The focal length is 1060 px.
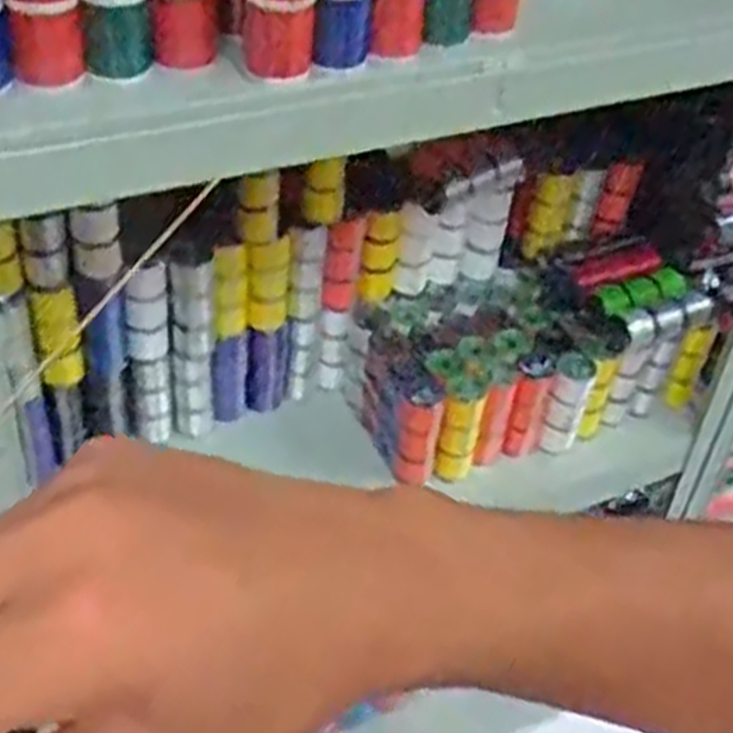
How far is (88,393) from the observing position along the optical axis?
108.8cm

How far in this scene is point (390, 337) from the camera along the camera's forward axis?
3.667ft

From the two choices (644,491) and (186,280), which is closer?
(186,280)

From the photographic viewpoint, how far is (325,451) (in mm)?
1292

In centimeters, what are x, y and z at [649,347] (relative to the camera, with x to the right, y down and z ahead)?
(31.4, -2.1, 117.2)

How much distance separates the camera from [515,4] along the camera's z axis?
2.532 feet

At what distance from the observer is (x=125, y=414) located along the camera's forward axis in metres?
1.11

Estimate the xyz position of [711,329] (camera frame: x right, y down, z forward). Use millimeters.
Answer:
(397, -43, 1216)

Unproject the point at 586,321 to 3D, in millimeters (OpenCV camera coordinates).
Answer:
(243, -50, 1166)

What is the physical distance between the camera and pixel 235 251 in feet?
3.45

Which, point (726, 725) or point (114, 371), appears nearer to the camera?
point (726, 725)

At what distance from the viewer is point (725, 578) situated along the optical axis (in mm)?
342

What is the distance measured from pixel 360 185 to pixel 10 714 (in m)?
0.89

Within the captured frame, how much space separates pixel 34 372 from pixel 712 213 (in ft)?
2.48

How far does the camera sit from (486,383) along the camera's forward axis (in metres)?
1.11

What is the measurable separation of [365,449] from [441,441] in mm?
194

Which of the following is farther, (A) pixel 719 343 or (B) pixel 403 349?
(A) pixel 719 343

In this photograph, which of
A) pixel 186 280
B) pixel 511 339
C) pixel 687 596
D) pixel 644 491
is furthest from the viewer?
pixel 644 491

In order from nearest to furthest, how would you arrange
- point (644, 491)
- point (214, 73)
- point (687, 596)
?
point (687, 596), point (214, 73), point (644, 491)

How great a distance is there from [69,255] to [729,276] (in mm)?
762

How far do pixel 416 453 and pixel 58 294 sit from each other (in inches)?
16.05

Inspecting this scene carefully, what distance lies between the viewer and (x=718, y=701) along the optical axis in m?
0.35

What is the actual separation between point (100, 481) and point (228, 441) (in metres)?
0.95
